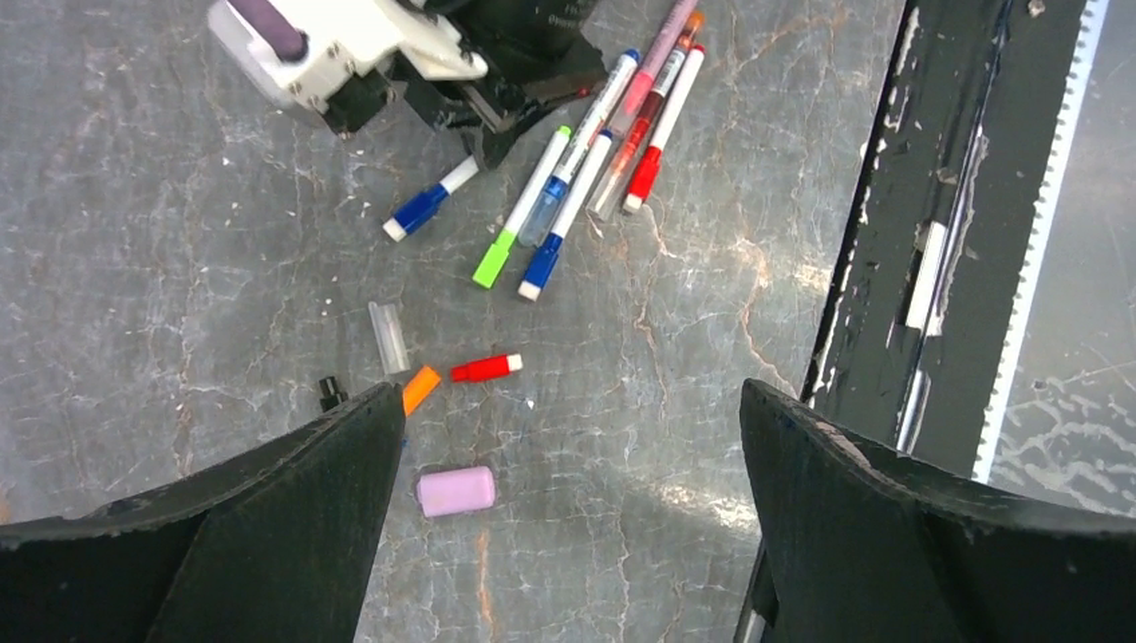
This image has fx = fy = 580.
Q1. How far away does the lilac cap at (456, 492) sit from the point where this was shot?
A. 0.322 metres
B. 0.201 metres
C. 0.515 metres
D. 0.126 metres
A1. A

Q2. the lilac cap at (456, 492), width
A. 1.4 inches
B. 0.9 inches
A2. B

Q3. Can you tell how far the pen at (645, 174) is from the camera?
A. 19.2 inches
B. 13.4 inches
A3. B

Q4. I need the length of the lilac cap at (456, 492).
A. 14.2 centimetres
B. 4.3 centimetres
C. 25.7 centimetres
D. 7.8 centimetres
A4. B

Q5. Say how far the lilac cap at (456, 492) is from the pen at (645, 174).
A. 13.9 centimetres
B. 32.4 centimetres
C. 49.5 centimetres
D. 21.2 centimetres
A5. D

